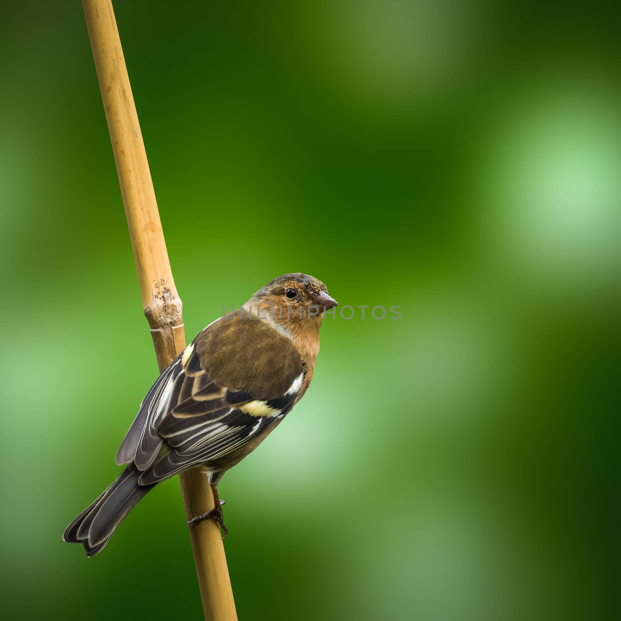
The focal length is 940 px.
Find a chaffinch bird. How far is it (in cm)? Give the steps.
Position in the image: (217, 400)
Edge pixels: (82, 544), (323, 285)
Size in the image = sqrt((323 - 82)**2 + (544 - 285)**2) = 354 px
Physical size ~ 14.0 cm
Distance from the camera = focal length * physical size / size in the image = 940 * 14.0 / 354 = 37.2 cm
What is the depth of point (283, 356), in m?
0.388
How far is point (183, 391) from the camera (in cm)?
36.7
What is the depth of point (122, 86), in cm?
34.3
